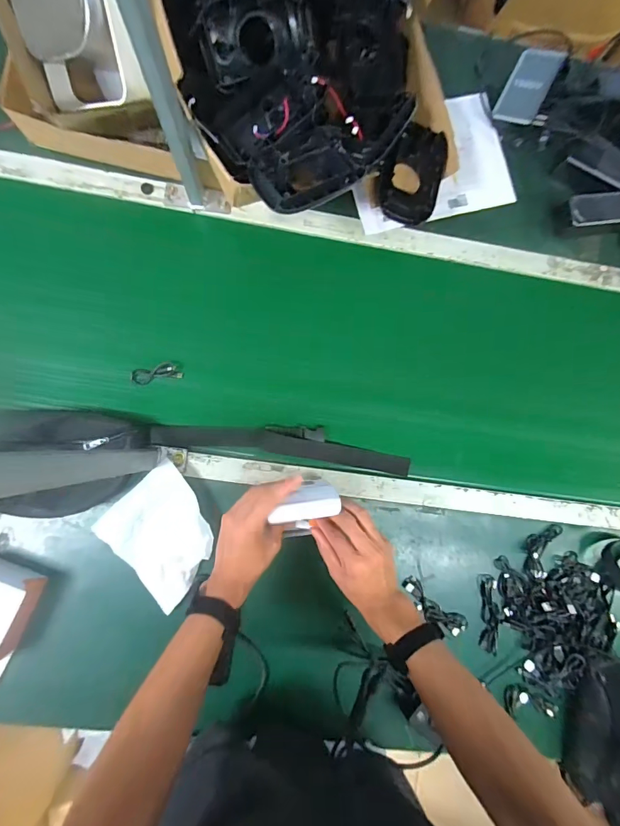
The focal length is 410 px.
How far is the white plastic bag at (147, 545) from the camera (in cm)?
63.0
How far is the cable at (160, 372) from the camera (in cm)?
66.5
